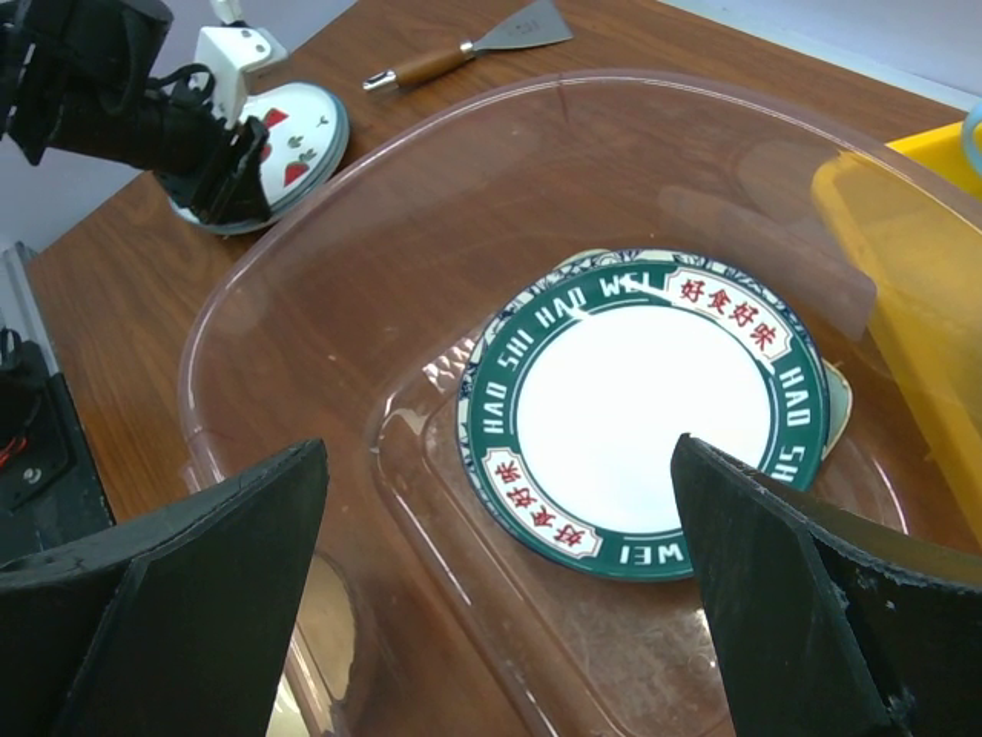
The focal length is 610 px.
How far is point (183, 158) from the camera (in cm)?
47.8
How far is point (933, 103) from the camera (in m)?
0.45
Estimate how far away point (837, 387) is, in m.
0.34
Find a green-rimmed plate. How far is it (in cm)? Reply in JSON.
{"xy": [632, 349], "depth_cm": 37.9}
